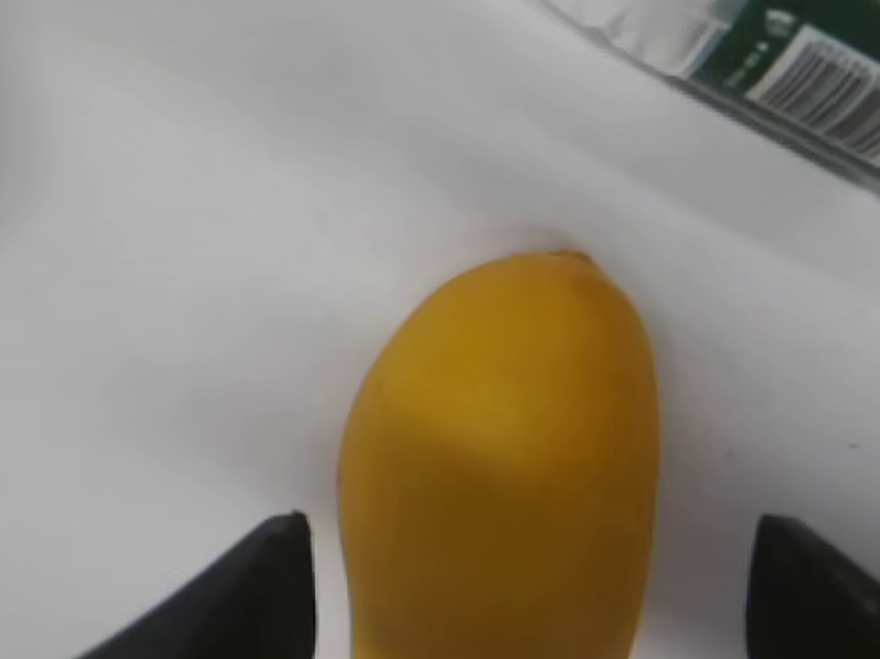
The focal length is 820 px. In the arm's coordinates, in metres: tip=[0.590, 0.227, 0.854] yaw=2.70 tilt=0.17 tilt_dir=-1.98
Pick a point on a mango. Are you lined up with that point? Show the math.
Mango: at (505, 518)
Going straight down, the gripper lands at: (525, 501)
Error right in the image: about -0.004 m
Error up in the image: about -0.003 m
Image right, in the arm's axes = (cos(yaw), sin(yaw)) = (cos(2.70), sin(2.70)) = (-0.904, 0.427)
Image up, in the arm's axes = (-sin(yaw), cos(yaw)) = (-0.427, -0.904)
Move = error right * image right + error up * image up = -0.004 * (-0.904, 0.427) + (-0.003) * (-0.427, -0.904) = (0.005, 0.001) m
New position = tip + move = (0.590, 0.227) + (0.005, 0.001) = (0.595, 0.228) m
Length of the move = sqrt(0.005^2 + 0.001^2) = 0.005 m
Lined up (within 0.02 m)? 0.005 < 0.02, so yes
